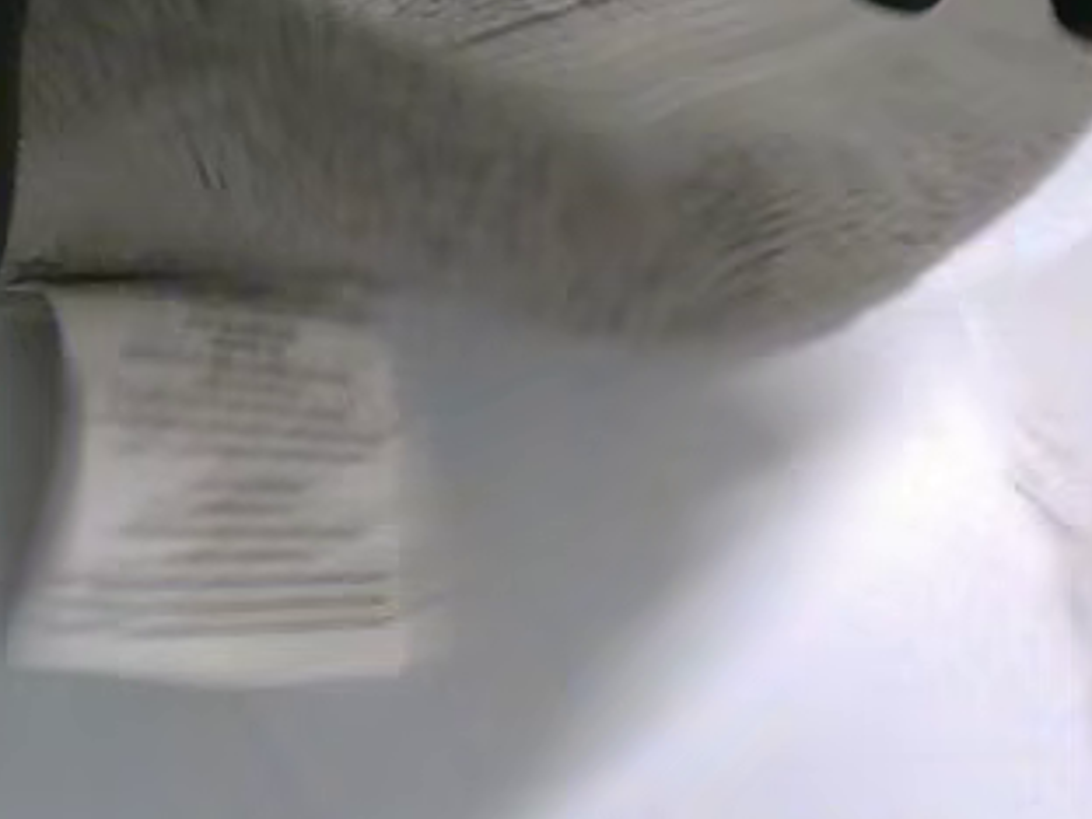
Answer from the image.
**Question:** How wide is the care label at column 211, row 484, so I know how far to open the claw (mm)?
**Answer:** 42 mm.

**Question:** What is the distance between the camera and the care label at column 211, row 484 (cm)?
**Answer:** 15.6 cm.

